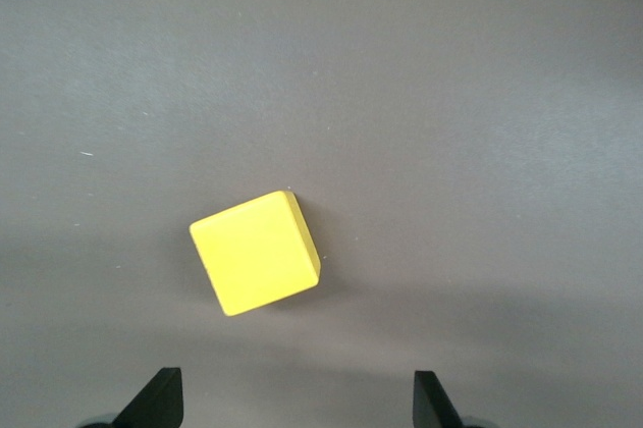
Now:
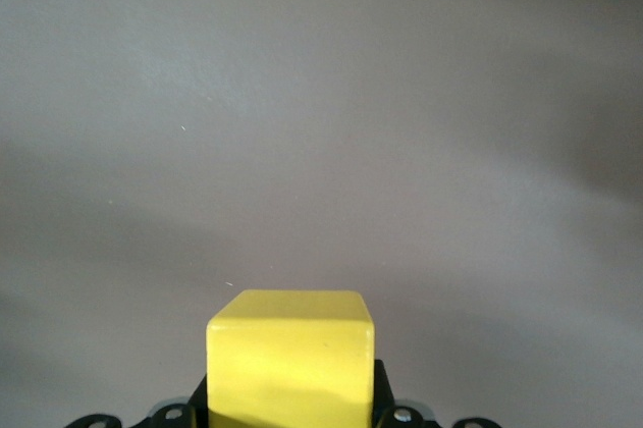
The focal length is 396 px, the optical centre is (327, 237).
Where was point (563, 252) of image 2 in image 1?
[586, 5]
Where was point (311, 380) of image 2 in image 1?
moved
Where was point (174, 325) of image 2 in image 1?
[20, 238]
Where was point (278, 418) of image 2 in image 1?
moved
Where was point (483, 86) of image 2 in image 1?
out of view
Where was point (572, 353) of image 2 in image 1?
[630, 166]
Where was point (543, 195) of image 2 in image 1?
out of view
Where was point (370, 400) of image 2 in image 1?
moved
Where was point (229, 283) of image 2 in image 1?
[90, 154]
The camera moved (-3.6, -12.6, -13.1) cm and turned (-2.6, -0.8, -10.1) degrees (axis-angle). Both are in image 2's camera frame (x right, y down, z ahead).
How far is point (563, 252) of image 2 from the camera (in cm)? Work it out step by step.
Same point in image 1: (586, 5)
Lens distortion: small
With the camera's turn undone = (586, 5) rotated by (2.6, 0.8, 10.1) degrees = (641, 30)
Disparity in y = 30 - 252 = -222 px
Pixels from centre = 30 - 237 = -207 px
Depth = (focal length * move down - pixels from centre * move ahead) / disparity = (396 * (-12.6) - (-207) * (-13.1)) / (-222) = (-4989.6 - 2711.7) / (-222) = -7701.3 / (-222) = 34.7 cm
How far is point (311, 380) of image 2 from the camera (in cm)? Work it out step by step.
Same point in image 1: it moved, so can't triangulate
Depth by eye ~ 12.0 cm
